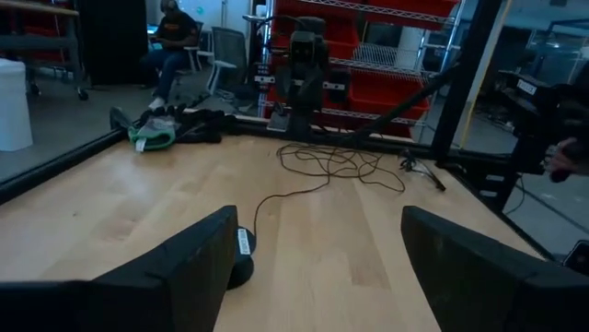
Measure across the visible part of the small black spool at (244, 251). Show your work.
Actual size ≈ 5.7 cm
Endpoints: (239, 285), (248, 229)
Size in the image = √((248 − 239)² + (285 − 229)²) = 57 px
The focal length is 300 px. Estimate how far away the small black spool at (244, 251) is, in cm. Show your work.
Depth = focal length × actual size ÷ size in the image = 300 × 5.7 ÷ 57 = 30.0 cm
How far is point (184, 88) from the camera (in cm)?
395.0
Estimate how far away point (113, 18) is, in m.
3.404
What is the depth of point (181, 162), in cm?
54.7
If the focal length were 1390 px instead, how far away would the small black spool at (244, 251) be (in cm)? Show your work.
Depth = focal length × actual size ÷ size in the image = 1390 × 5.7 ÷ 57 = 139.0 cm
